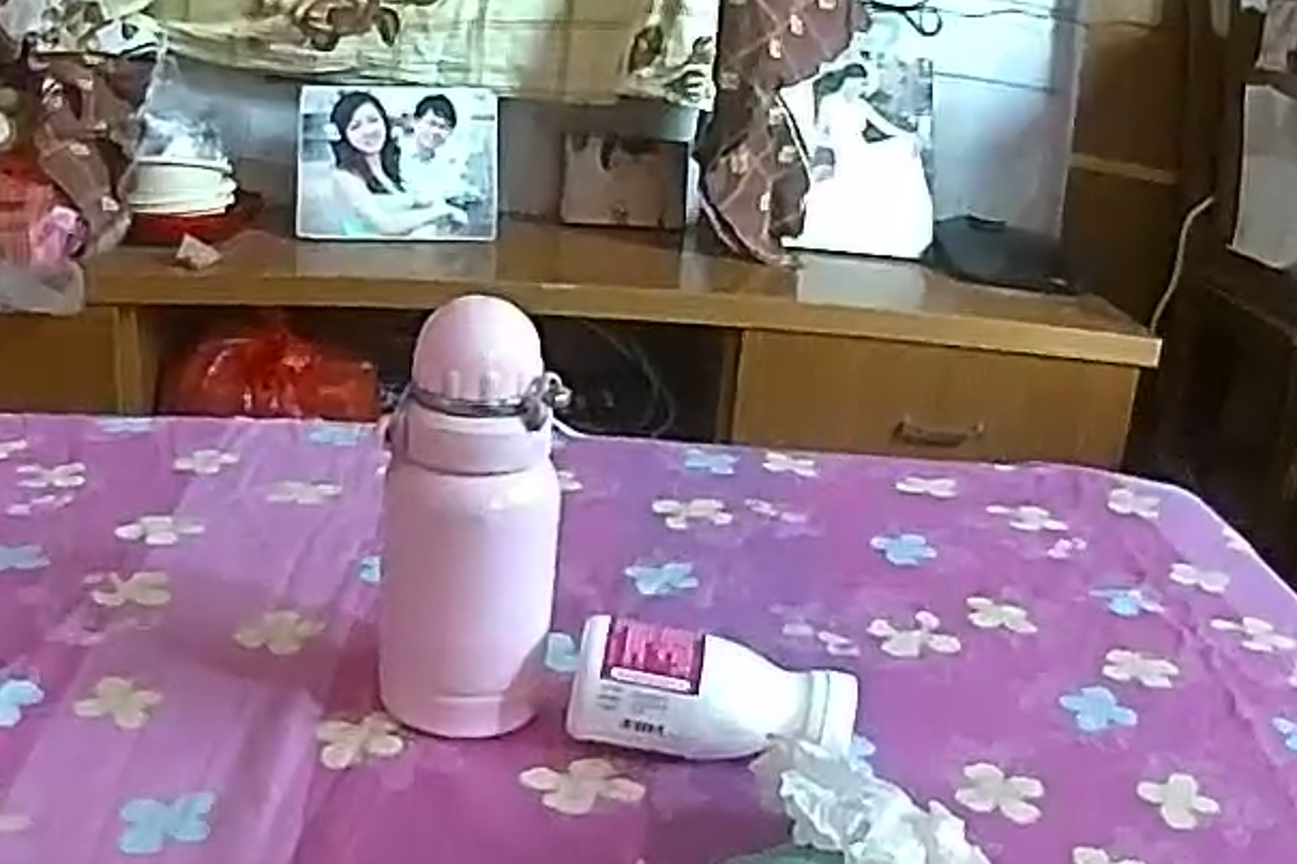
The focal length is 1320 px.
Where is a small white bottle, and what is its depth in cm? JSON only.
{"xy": [663, 691], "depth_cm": 48.9}
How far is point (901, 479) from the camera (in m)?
0.818
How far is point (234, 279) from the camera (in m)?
1.453
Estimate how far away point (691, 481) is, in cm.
79.1
